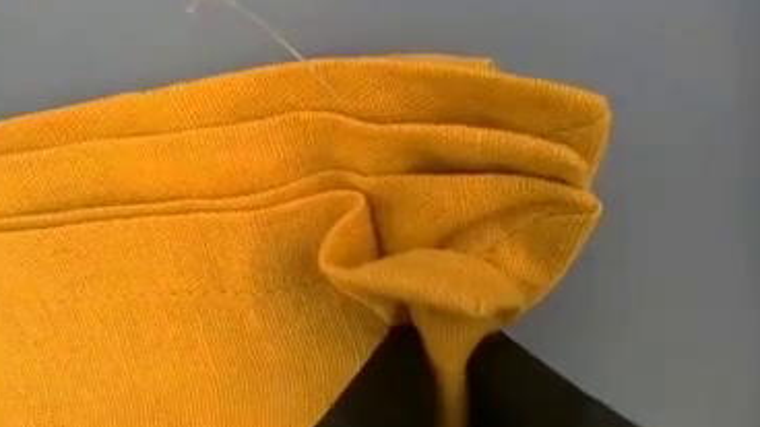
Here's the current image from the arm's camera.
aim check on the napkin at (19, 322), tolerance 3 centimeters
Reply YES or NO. NO
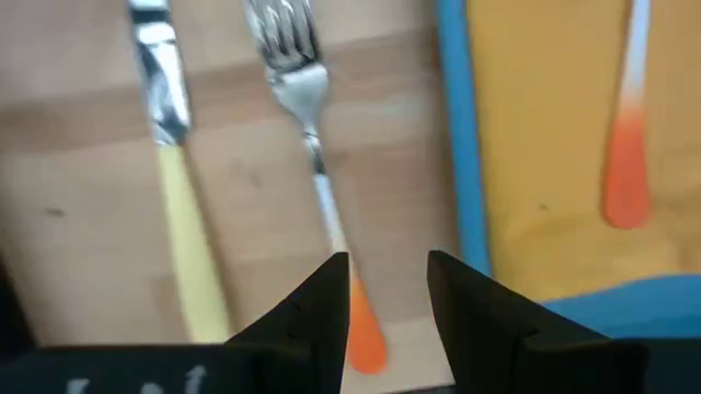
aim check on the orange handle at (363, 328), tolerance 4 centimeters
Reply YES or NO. NO
